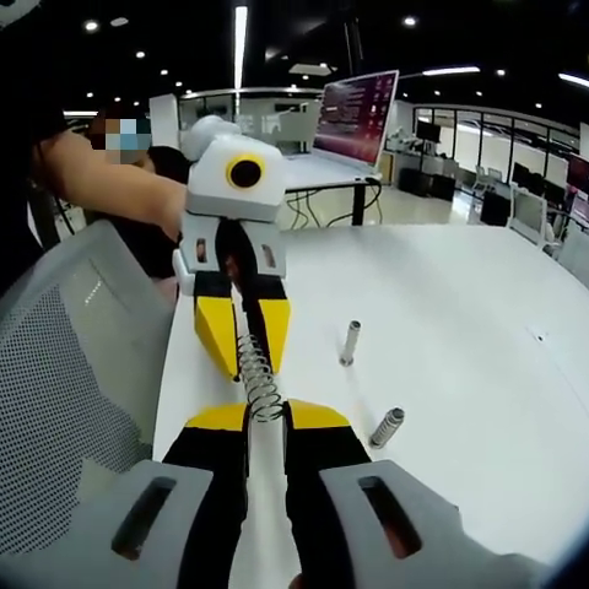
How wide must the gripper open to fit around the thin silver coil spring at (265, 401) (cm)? 1.7 cm
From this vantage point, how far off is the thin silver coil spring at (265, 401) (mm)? 124 mm
